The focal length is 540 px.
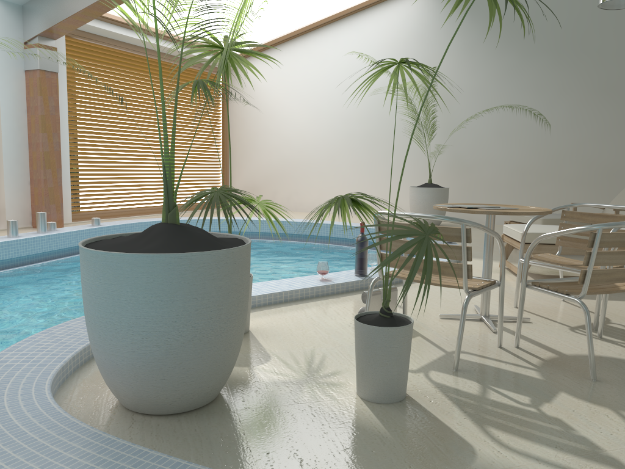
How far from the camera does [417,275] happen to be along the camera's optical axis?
301cm

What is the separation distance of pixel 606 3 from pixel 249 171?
292 inches

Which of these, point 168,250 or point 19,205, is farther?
point 19,205

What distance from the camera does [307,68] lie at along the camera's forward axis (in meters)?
11.0

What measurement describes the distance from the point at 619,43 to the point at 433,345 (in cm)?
772

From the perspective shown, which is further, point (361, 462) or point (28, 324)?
point (28, 324)

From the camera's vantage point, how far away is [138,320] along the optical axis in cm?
188

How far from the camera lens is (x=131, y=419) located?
202 centimetres

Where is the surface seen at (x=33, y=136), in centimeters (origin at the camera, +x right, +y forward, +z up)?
(-389, 756, 137)

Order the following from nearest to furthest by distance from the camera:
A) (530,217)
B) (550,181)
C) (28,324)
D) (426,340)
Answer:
(426,340) < (28,324) < (530,217) < (550,181)

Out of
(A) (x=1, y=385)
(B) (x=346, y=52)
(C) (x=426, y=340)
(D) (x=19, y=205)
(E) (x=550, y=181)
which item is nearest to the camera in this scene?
(A) (x=1, y=385)

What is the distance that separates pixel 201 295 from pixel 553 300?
302 centimetres

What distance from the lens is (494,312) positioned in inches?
144

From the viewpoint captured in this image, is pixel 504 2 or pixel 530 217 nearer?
pixel 530 217

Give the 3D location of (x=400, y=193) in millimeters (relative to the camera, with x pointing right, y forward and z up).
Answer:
(1680, 10312, 785)

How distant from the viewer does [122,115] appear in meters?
9.70

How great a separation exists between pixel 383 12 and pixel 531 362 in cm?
883

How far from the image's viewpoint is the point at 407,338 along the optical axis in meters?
2.18

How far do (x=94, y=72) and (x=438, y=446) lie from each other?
29.4ft

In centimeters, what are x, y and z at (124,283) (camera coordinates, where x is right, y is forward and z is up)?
(-65, 186, -17)

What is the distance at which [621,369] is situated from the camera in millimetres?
2637

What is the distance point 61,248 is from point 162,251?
561cm

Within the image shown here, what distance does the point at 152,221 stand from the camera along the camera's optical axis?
27.2 feet
